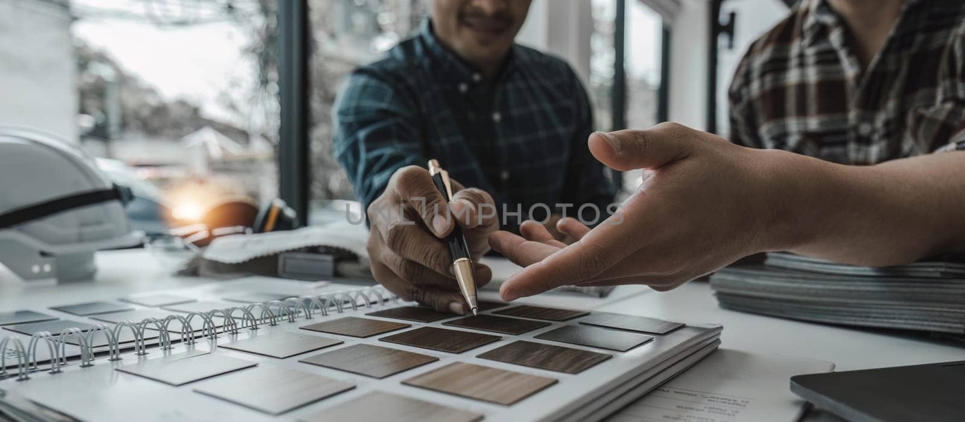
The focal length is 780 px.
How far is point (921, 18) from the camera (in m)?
0.884
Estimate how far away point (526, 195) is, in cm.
108.4
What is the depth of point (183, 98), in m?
1.211
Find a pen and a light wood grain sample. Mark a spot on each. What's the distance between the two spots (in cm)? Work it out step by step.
Pen: pixel (456, 241), depth ≈ 51.4 cm
Light wood grain sample: pixel (273, 389), depth ≈ 33.6 cm
Difference across the image ≈ 9.2 cm
Depth difference = 51.4 − 33.6 = 17.8 cm
Distance = √(difference across the image² + depth difference²) = √(9.2² + 17.8²) = 20.0 cm
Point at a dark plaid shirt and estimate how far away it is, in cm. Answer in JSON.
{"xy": [471, 125], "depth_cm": 106.5}
